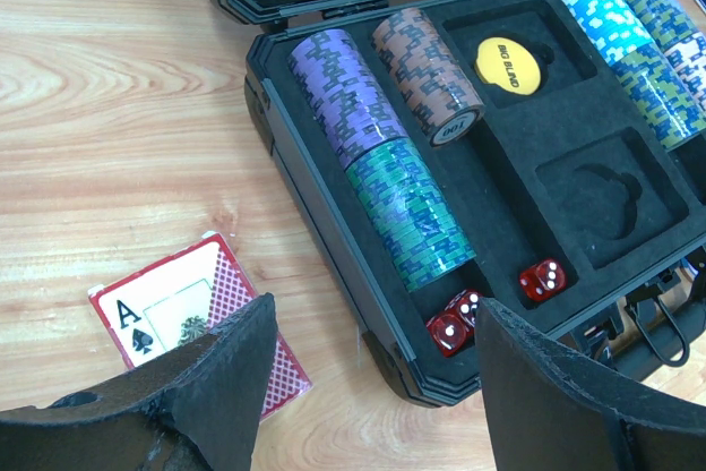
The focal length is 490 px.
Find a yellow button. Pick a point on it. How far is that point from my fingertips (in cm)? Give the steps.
Where the fingertips would meet: pixel (375, 307), depth ≈ 14.9 cm
Yellow button: pixel (506, 65), depth ≈ 32.2 cm
Ahead = object depth − fingertip depth = 32.2 − 14.9 = 17.3 cm
Right of the fingertips ≈ 8.5 cm
Down from the fingertips ≈ -14.0 cm
Straight-line distance = √(ahead² + right² + down²) = √(17.3² + 8.5² + (-14.0)²) = 23.8 cm
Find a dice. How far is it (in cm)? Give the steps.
Pixel: (542, 280)
Edges: (525, 292), (562, 268)
Size in the image = √((562 − 525)² + (292 − 268)²) = 44 px
Physical size ≈ 2.4 cm
Depth = focal length × physical size ÷ size in the image = 490 × 2.4 ÷ 44 = 26.7 cm
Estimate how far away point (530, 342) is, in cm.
10.5
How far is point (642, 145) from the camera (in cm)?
31.2
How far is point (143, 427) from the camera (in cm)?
6.2
